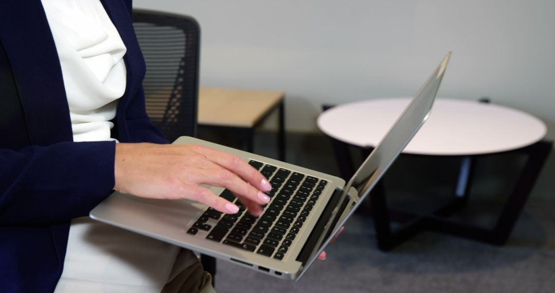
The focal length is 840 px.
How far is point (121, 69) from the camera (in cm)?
103.4
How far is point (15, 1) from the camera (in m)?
0.914
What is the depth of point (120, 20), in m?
1.044
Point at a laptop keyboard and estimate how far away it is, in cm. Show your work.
Position in the image: (272, 216)
Edges: (190, 234), (327, 182)
Size in the image = sqrt((327 - 190)^2 + (234 - 182)^2) = 147 px
Physical size: about 16.2 cm
Depth = focal length * physical size / size in the image = 840 * 16.2 / 147 = 92.6 cm
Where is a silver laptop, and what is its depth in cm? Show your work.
Position in the image: (284, 213)
Edges: (96, 218), (429, 110)
Size in the image = sqrt((429 - 96)^2 + (218 - 110)^2) = 350 px
Physical size: about 38.2 cm
Depth = focal length * physical size / size in the image = 840 * 38.2 / 350 = 91.7 cm
